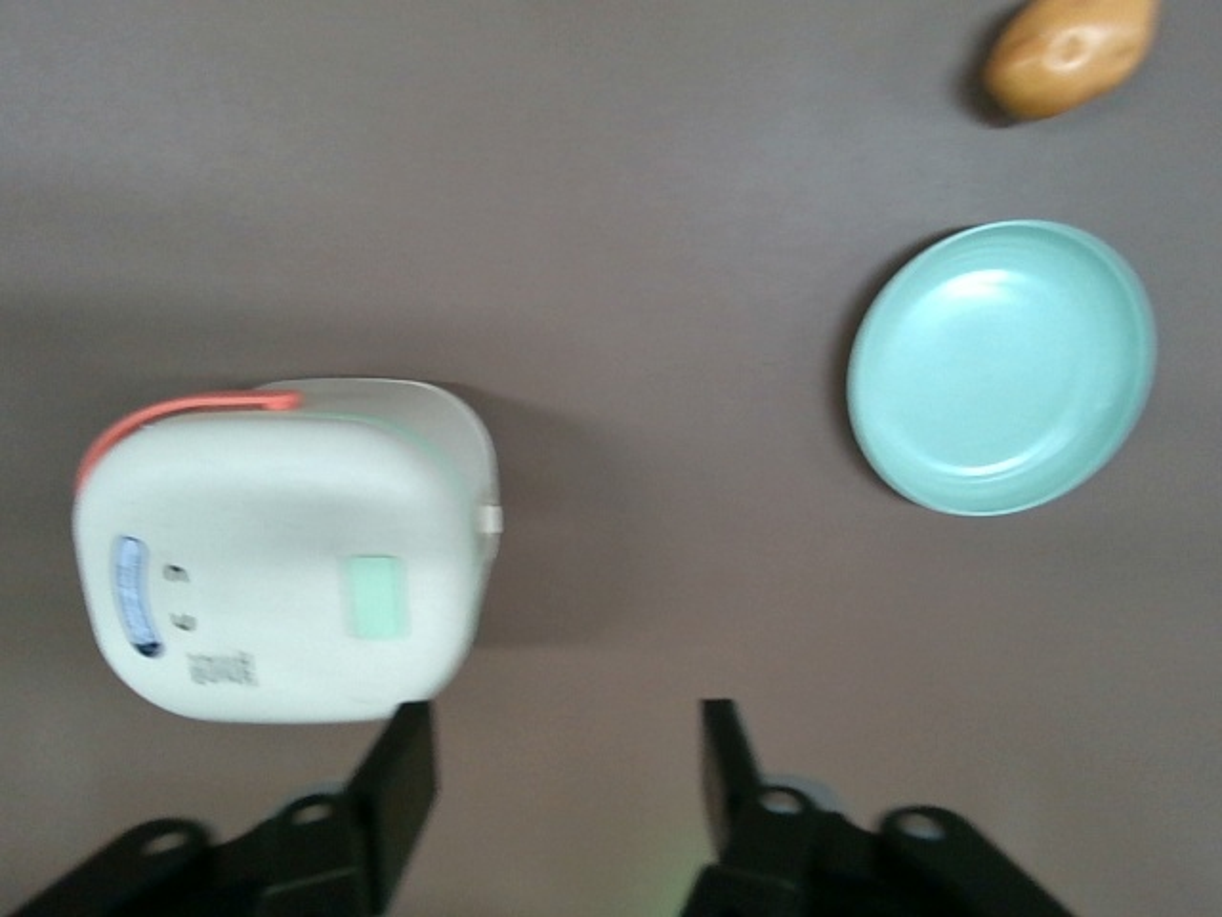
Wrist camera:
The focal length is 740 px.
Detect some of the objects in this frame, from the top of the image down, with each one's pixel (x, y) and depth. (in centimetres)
1. brown potato: [1054, 58]; 41.1 cm
2. turquoise plate: [1003, 365]; 50.2 cm

